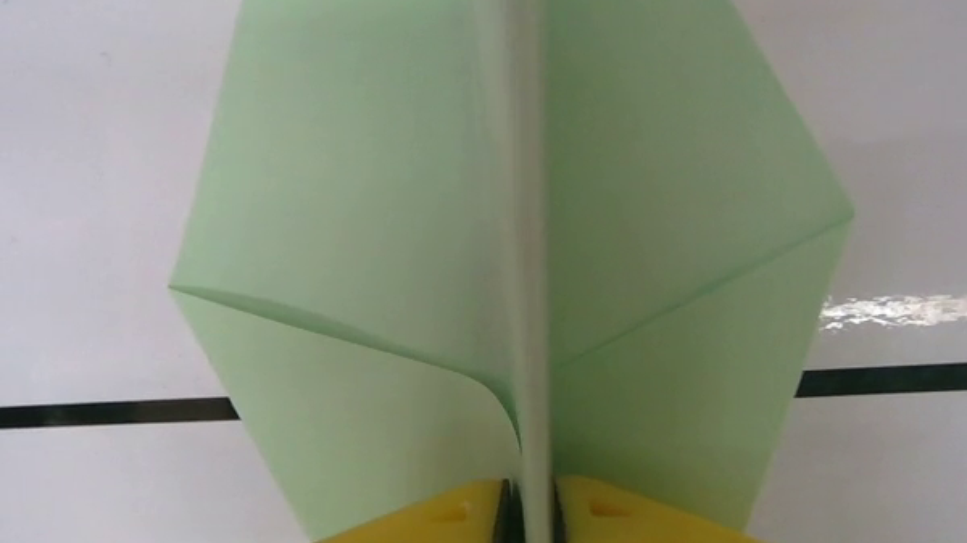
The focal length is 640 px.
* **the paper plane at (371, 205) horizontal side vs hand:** Left.
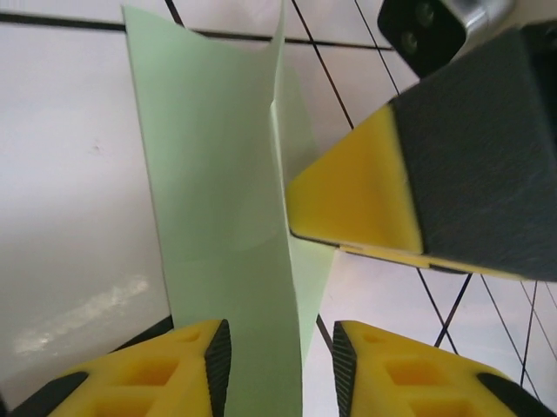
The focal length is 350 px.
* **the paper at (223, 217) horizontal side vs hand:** Left.
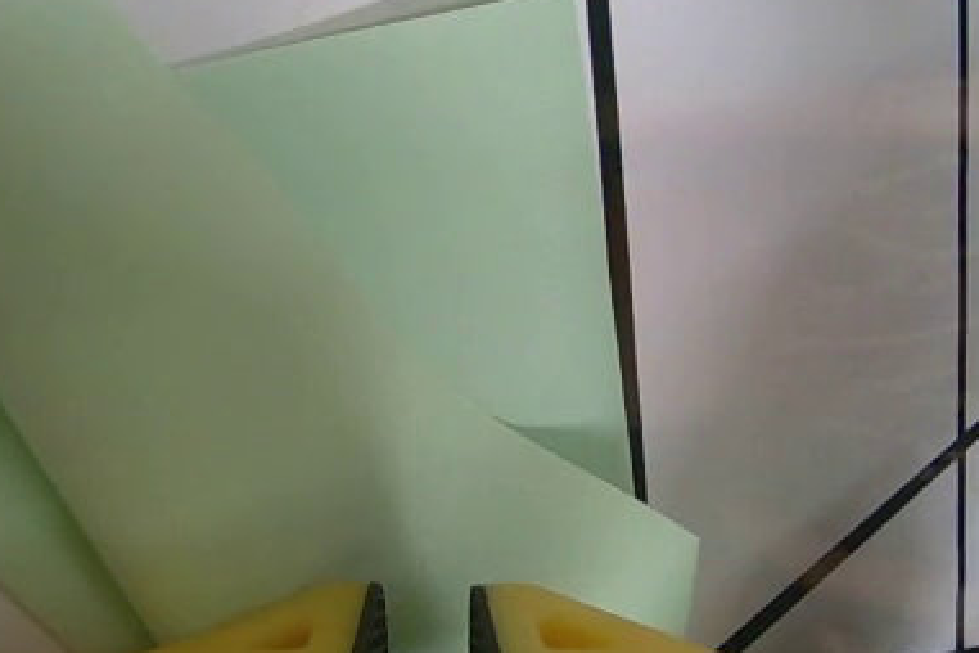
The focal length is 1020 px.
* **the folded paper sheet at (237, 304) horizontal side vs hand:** Left.
